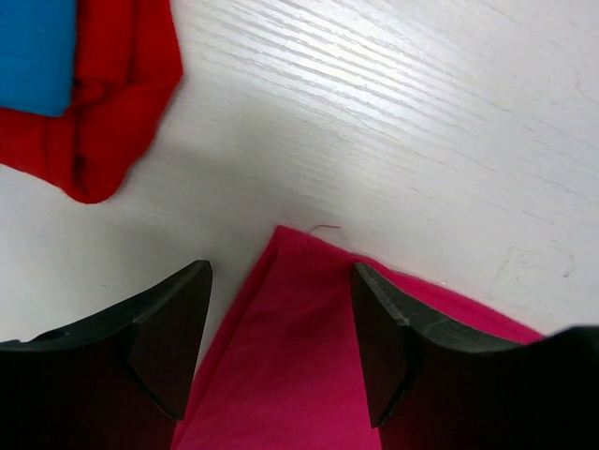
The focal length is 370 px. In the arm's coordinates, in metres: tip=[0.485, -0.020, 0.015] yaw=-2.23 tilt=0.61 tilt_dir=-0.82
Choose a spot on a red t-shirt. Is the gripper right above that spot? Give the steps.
Red t-shirt: at (104, 112)
Going straight down, the gripper lands at: (279, 269)
Gap right in the image ≈ -0.059 m
Gap up in the image ≈ 0.061 m
Image right, in the arm's axes = (cos(yaw), sin(yaw)) = (cos(-2.23), sin(-2.23)) = (-0.612, -0.790)
Image up, in the arm's axes = (-sin(yaw), cos(yaw)) = (0.790, -0.612)
Move = gap right × image right + gap up × image up = -0.059 × (-0.612, -0.790) + 0.061 × (0.790, -0.612) = (0.084, 0.009) m
Target = tip + move = (0.485, -0.020) + (0.084, 0.009) = (0.569, -0.011) m
Length of the move = √(0.084² + 0.009²) = 0.084 m
Lined up (within 0.02 m)? 0.084 ≥ 0.02, so no
